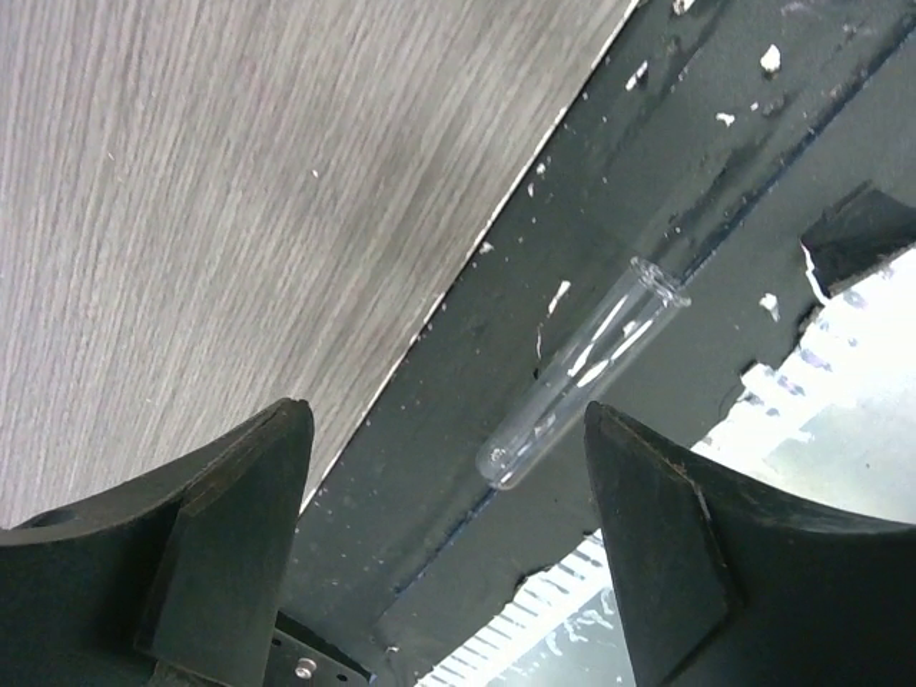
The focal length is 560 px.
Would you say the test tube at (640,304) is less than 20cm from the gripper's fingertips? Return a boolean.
true
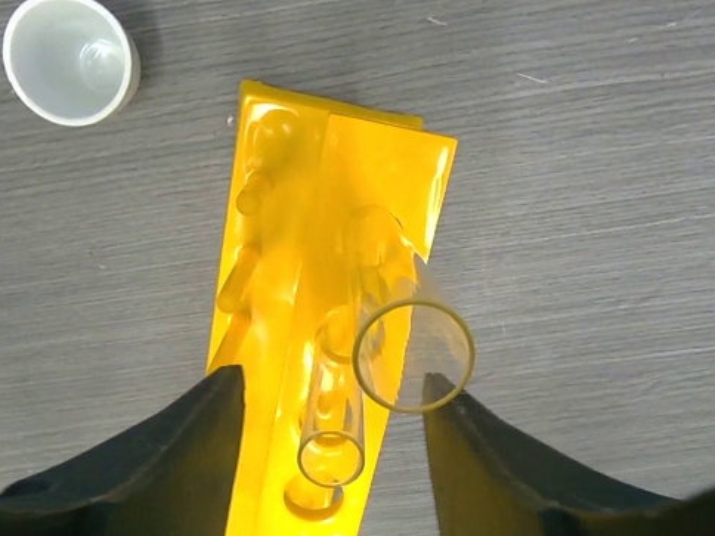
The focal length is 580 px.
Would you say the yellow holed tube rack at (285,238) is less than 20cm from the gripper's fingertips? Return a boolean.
true
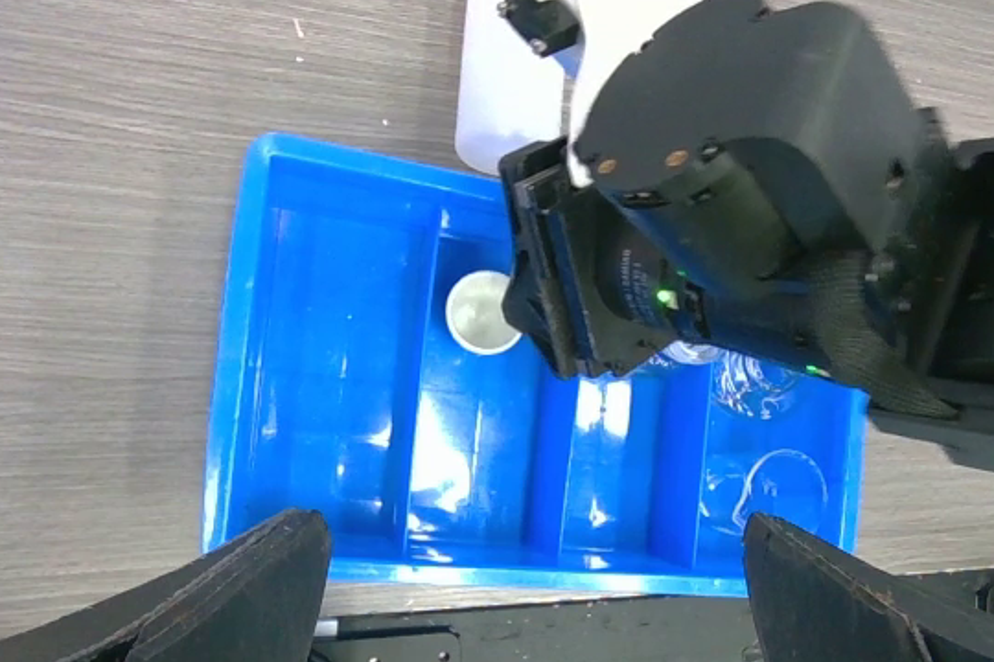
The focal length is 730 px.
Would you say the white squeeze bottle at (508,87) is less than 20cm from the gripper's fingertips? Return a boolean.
false
